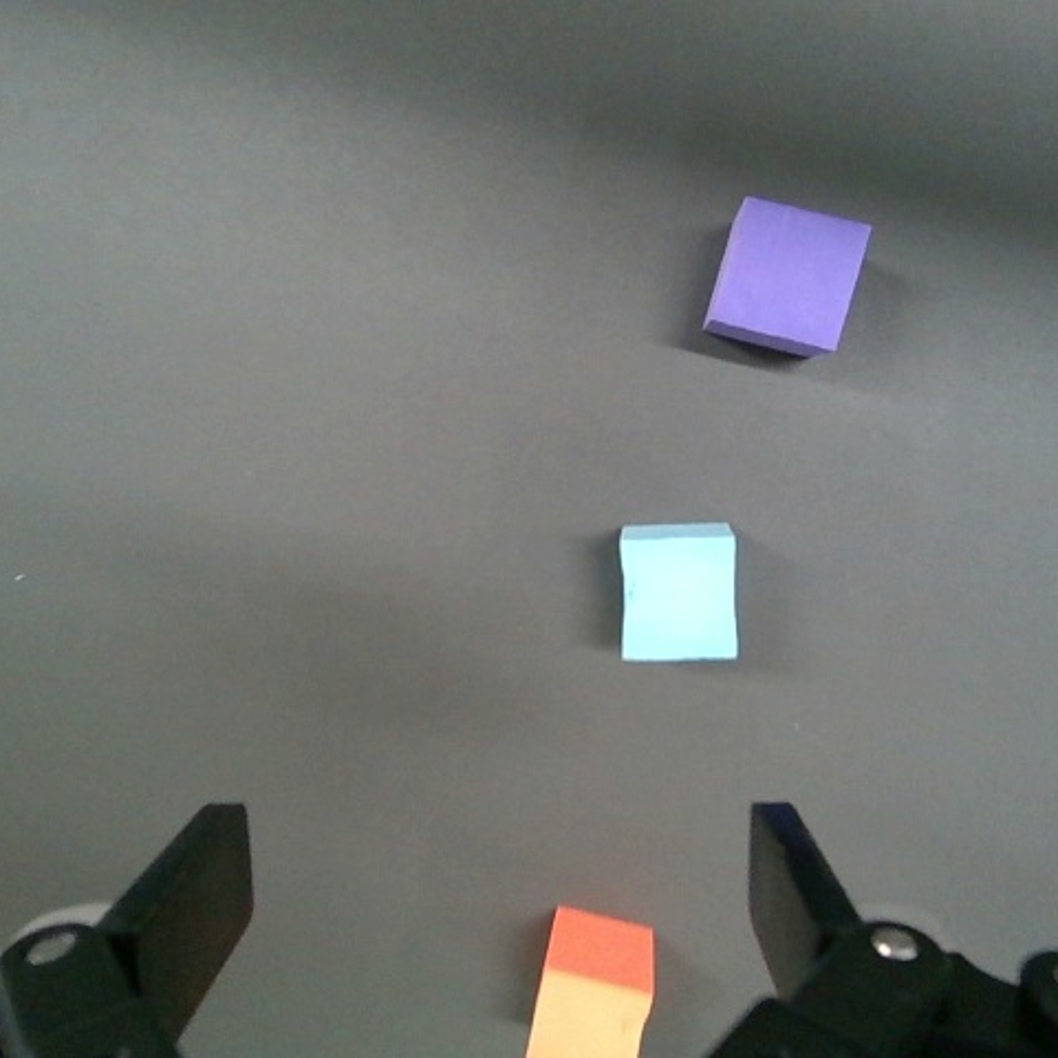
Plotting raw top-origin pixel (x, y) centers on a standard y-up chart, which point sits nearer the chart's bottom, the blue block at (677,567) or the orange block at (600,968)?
the blue block
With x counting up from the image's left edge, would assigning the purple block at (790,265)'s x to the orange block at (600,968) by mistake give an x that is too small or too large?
too large
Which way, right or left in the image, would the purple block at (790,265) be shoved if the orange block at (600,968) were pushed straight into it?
right
